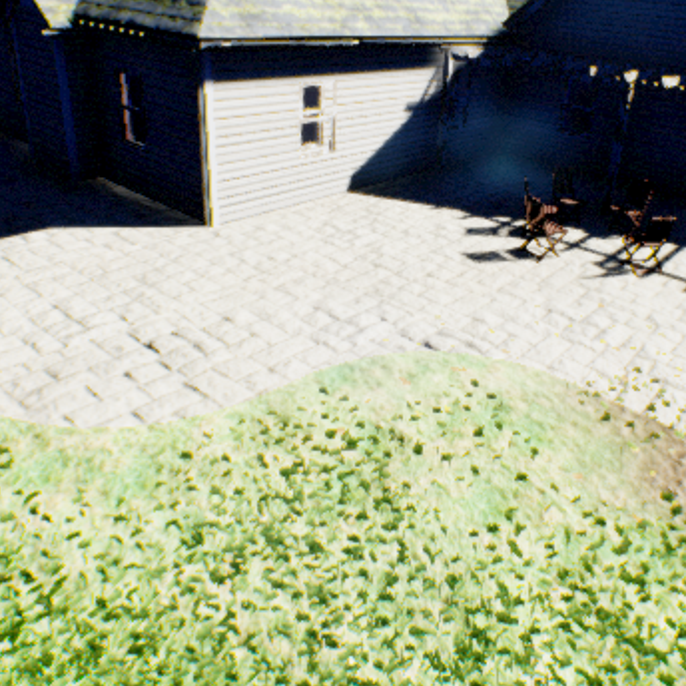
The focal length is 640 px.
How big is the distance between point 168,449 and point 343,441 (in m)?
1.74

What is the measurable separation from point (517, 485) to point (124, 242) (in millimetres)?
8196

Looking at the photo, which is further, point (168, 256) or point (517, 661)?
point (168, 256)

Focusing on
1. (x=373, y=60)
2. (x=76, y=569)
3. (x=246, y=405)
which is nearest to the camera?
(x=76, y=569)

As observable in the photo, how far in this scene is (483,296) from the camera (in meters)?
10.0

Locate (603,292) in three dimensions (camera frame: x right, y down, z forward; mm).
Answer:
(4361, -837, 10190)

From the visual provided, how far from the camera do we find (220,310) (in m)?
9.56

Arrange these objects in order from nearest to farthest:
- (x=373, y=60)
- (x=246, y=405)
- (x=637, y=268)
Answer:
(x=246, y=405) → (x=637, y=268) → (x=373, y=60)

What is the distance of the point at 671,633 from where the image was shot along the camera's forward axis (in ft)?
16.6

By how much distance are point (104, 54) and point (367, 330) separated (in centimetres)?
863

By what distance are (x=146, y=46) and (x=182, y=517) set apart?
366 inches

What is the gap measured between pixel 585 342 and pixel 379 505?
4288mm

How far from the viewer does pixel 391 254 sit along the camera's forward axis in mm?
11425

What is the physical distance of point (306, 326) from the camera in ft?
30.1

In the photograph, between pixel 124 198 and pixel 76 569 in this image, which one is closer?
pixel 76 569

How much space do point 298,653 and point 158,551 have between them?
1.54m

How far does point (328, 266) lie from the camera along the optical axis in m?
10.9

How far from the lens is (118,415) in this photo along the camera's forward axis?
7.51 m

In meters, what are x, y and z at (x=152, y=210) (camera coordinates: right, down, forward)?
(-3.69, -2.69, 13.09)

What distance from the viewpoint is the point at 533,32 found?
16.1 meters

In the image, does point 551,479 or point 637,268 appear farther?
point 637,268

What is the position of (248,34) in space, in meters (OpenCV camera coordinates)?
(-1.67, -5.42, 10.89)

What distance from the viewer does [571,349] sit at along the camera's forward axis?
28.3 ft
